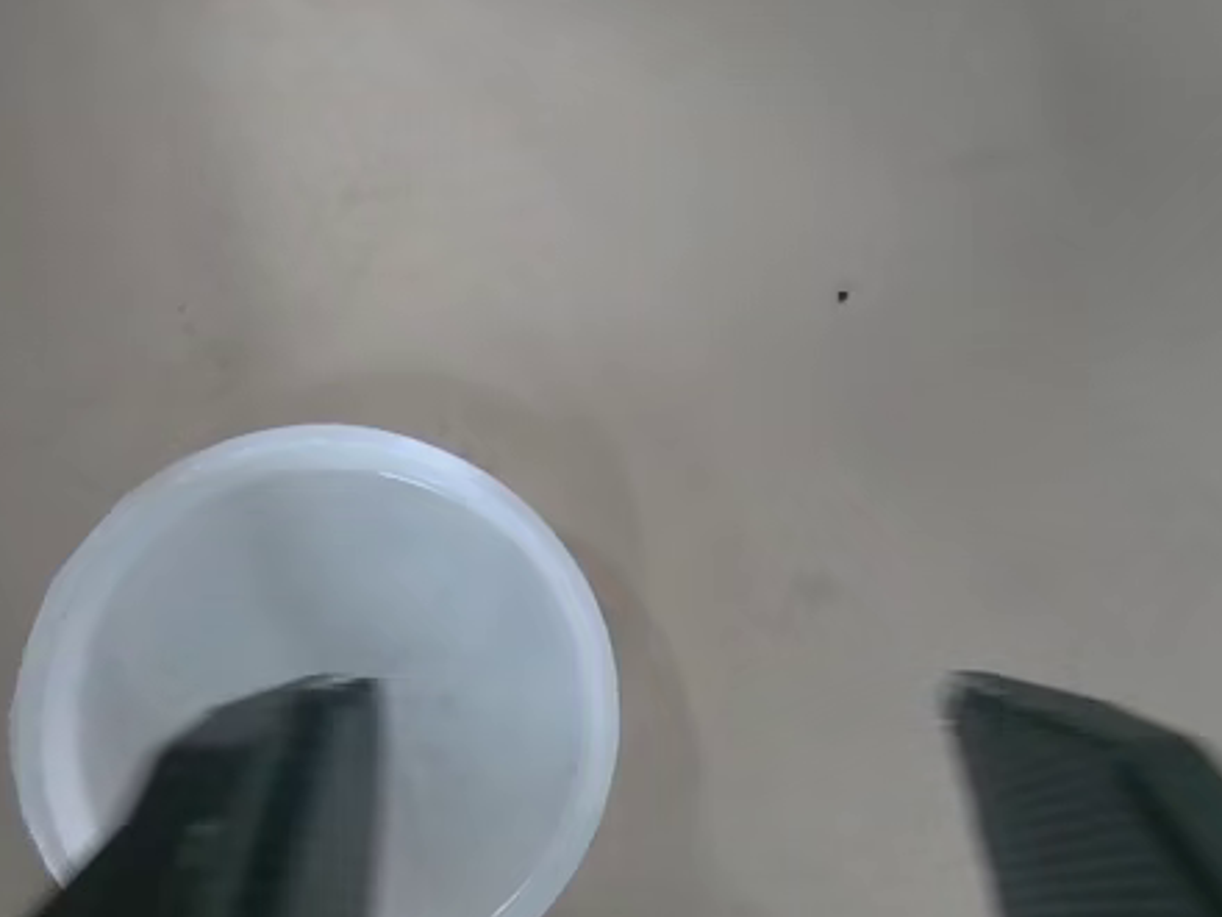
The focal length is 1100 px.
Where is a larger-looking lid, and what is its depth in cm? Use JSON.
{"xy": [448, 607], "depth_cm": 12.1}
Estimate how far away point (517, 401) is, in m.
0.13
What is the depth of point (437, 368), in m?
0.13
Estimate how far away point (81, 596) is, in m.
0.12
